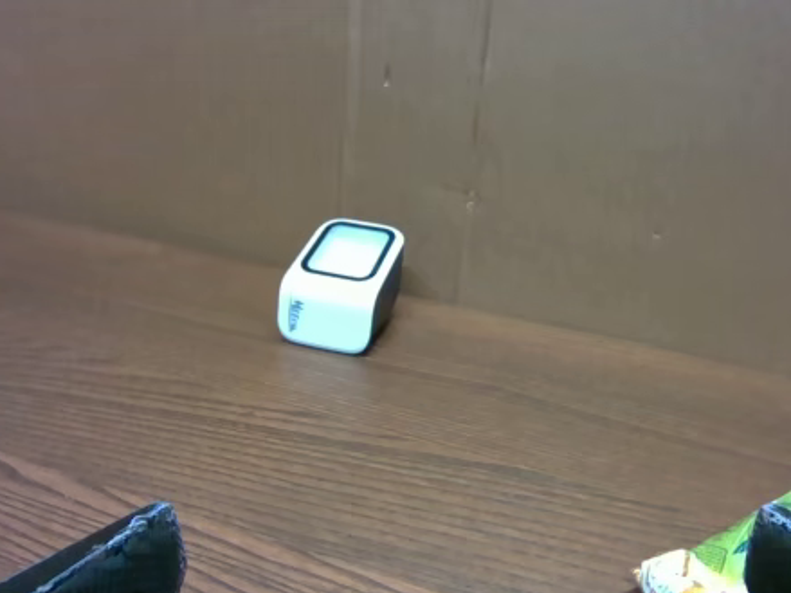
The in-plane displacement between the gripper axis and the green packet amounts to 11 cm to the right and 16 cm down.
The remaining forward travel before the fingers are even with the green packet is 13 cm.
